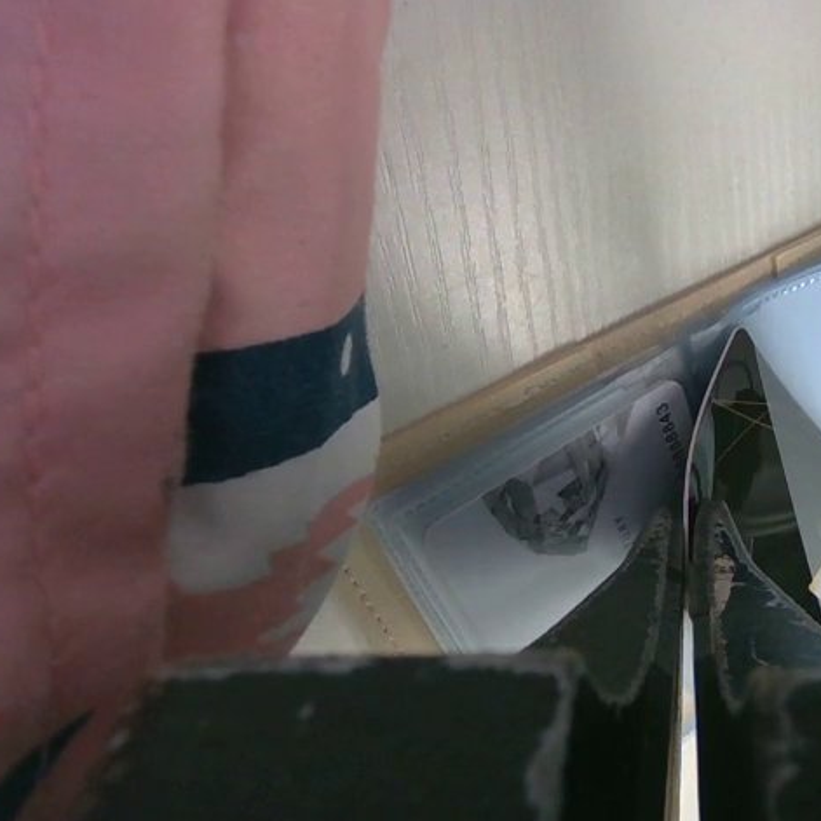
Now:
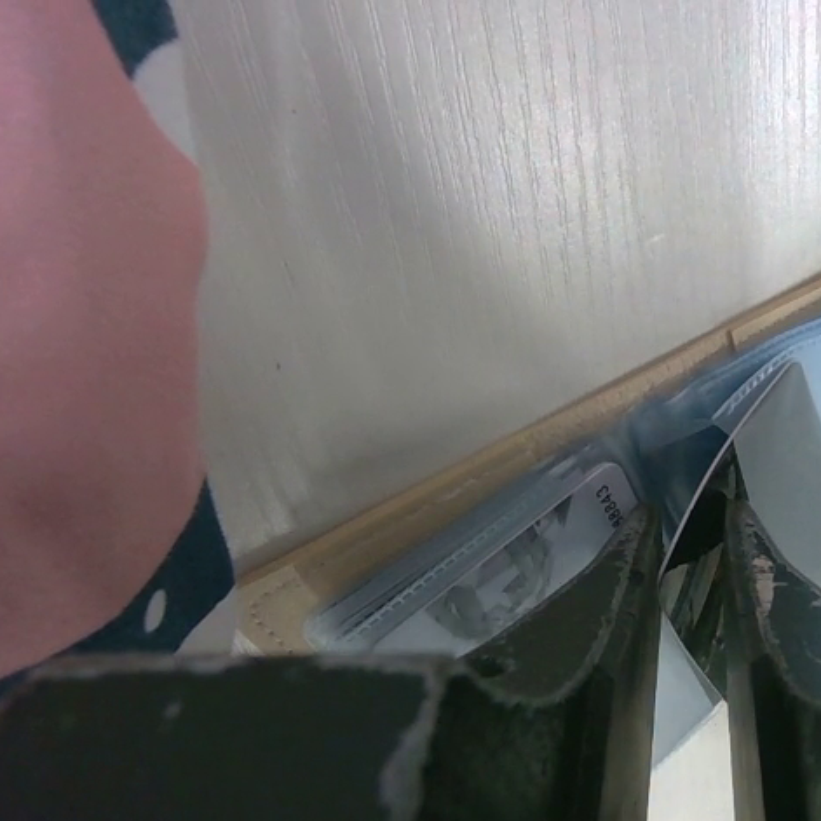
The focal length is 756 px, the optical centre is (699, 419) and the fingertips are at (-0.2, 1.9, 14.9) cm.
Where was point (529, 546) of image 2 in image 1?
[587, 451]
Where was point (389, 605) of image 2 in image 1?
[446, 490]
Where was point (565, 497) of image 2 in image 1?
[625, 408]
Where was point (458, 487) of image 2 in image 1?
[524, 394]
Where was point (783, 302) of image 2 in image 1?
[819, 233]
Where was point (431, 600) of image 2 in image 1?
[488, 489]
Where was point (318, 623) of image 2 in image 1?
[379, 505]
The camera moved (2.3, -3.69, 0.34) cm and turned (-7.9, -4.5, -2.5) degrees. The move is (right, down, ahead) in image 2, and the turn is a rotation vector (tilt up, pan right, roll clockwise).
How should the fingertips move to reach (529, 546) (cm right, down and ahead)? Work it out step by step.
Same point in image 1: (587, 451)
Lens distortion: small
Without the rotation = (587, 451) rotated by (7.9, 4.5, 2.5) degrees = (648, 343)
Shift in y = 343 − 546 = -203 px
Pixels from centre = 343 − 419 = -76 px
Depth = (focal length × move down − pixels from centre × move ahead) ÷ shift = (756 × (-3.69) − (-76) × 0.34) ÷ (-203) = (-2789.64 − (-25.84)) ÷ (-203) = -2763.8 ÷ (-203) = 13.6 cm
Right of the camera = (x − centre x) × depth ÷ focal length = (529 − 699) × 13.6 ÷ 756 = -3.1 cm
Down from the camera = (y − centre y) × depth ÷ focal length = (546 − 419) × 13.6 ÷ 756 = 2.3 cm
From the fingertips = (right, down, depth) − fingertips = (-3.1, 2.3, 13.6) − (-0.2, 1.9, 14.9) = (-2.9, 0.4, -1.3) cm
Between the fingers? maybe
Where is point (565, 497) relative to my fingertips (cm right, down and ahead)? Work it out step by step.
Same point in image 1: (625, 408)
Lens distortion: small
Without the rotation = (625, 408) rotated by (7.9, 4.5, 2.5) degrees = (687, 301)
Shift in y = 301 − 497 = -196 px
Pixels from centre = 301 − 419 = -118 px
Depth = (focal length × move down − pixels from centre × move ahead) ÷ shift = (756 × (-3.69) − (-118) × 0.34) ÷ (-196) = (-2789.64 − (-40.12)) ÷ (-196) = -2749.52 ÷ (-196) = 14.0 cm
Right of the camera = (x − centre x) × depth ÷ focal length = (565 − 699) × 14.0 ÷ 756 = -2.5 cm
Down from the camera = (y − centre y) × depth ÷ focal length = (497 − 419) × 14.0 ÷ 756 = 1.4 cm
From the fingertips = (right, down, depth) − fingertips = (-2.5, 1.4, 14.0) − (-0.2, 1.9, 14.9) = (-2.3, -0.5, -0.9) cm
Between the fingers? maybe
